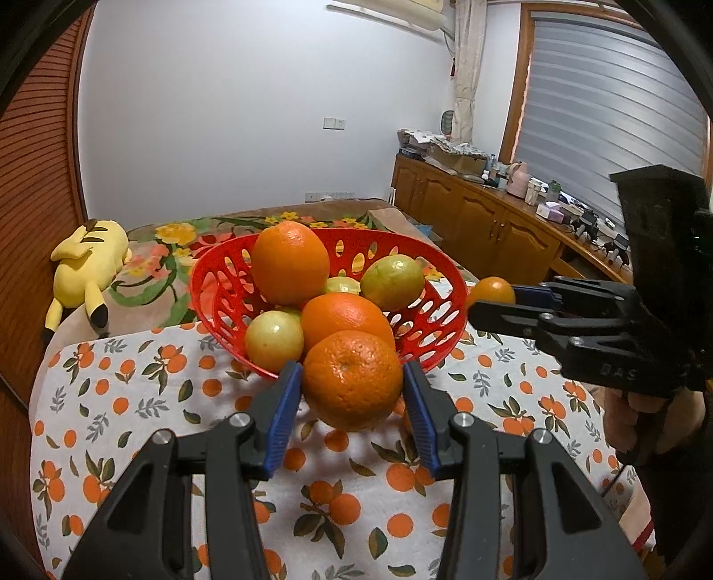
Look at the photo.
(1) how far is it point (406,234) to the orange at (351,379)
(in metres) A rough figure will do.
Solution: Point (406,234) and the orange at (351,379) are 1.2 m apart.
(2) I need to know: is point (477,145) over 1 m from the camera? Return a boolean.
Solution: True
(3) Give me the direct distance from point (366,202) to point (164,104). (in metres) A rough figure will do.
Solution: Point (366,202) and point (164,104) are 1.5 m apart.
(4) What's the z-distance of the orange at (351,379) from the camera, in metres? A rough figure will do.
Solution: The camera is separated from the orange at (351,379) by 0.1 m.
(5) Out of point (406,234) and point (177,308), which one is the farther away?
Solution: Of point (406,234) and point (177,308), the one sitting further away is point (406,234).
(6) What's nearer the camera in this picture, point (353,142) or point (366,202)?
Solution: In this photo, of point (353,142) and point (366,202), the one closer to the camera is point (366,202).
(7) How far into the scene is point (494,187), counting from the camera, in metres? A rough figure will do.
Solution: Measured from the camera, point (494,187) is 1.5 m away.
